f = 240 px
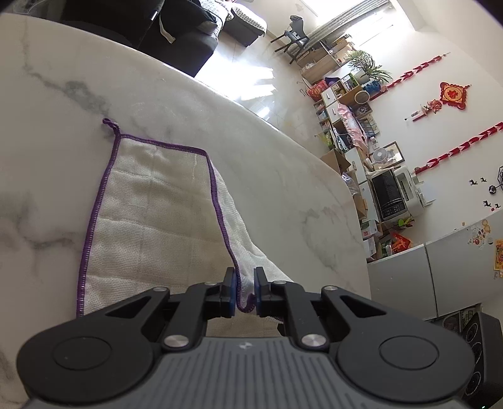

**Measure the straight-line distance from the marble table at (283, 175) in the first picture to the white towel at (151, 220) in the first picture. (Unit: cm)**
Roughly 23.0cm in a straight line.

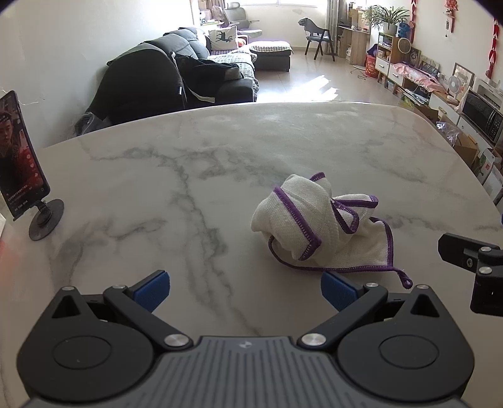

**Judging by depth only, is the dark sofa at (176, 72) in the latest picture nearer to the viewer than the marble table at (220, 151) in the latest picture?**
nope

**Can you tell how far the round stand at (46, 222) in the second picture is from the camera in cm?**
26.1cm.

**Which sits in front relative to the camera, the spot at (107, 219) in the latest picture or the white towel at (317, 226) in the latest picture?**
The white towel at (317, 226) in the latest picture is closer to the camera.

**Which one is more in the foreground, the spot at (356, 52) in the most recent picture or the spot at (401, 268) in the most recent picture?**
The spot at (401, 268) in the most recent picture, I think.

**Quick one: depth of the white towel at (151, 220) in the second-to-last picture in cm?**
That's 19.7cm.

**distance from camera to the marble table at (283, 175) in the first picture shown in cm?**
Its depth is about 36.4cm.

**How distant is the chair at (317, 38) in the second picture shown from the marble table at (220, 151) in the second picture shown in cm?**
My estimate is 424.9cm.

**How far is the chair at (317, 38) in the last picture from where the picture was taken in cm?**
Depth: 303.5cm.

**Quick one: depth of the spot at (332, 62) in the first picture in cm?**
Roughly 322.5cm.

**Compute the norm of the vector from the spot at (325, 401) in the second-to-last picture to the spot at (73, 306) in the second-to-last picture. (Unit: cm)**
approx 17.0cm

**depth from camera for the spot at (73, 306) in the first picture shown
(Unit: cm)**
Its depth is about 12.6cm.

